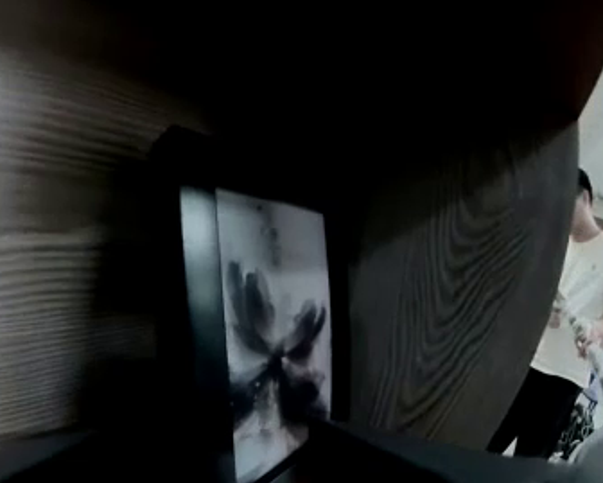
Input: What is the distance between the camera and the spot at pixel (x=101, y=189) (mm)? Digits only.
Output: 71
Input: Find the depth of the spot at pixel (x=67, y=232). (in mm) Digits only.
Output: 59
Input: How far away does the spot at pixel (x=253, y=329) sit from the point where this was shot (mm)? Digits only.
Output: 89
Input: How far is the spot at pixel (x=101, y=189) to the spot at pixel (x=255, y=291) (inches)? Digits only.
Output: 2.4
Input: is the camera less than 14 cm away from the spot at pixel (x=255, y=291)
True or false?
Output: true
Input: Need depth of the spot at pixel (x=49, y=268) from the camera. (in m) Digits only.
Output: 0.054
